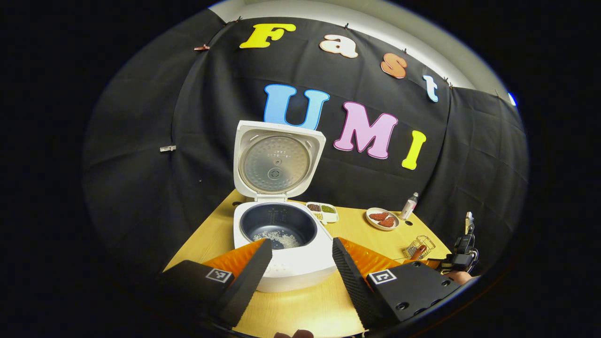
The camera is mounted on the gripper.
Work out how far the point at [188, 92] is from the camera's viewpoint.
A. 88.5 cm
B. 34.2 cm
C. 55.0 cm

C. 55.0 cm

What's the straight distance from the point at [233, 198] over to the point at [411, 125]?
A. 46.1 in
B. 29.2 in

A. 46.1 in

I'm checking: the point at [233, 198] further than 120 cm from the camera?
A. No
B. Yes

A. No

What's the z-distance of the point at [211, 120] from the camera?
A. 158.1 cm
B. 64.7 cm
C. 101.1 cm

B. 64.7 cm

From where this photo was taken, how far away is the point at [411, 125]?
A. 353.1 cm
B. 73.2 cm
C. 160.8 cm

B. 73.2 cm

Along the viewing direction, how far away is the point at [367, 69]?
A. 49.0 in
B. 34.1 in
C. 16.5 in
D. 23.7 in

D. 23.7 in

